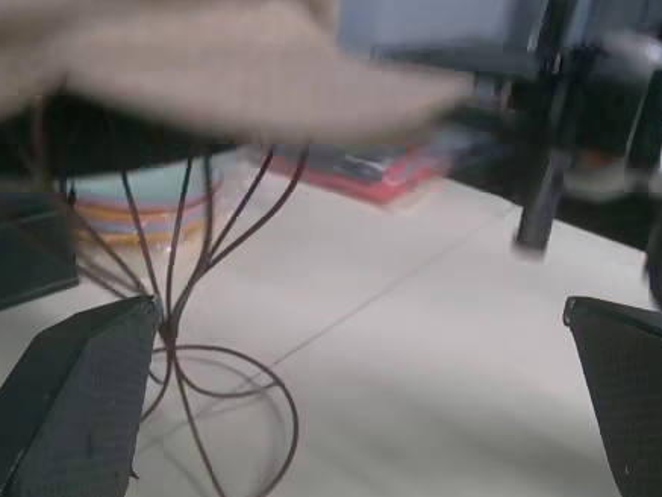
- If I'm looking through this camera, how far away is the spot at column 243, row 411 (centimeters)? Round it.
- 45 cm.
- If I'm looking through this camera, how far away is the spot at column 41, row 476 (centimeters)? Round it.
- 6 cm.
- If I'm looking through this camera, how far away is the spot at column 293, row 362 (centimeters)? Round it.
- 50 cm.
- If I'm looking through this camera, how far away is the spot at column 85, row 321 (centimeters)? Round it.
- 8 cm.
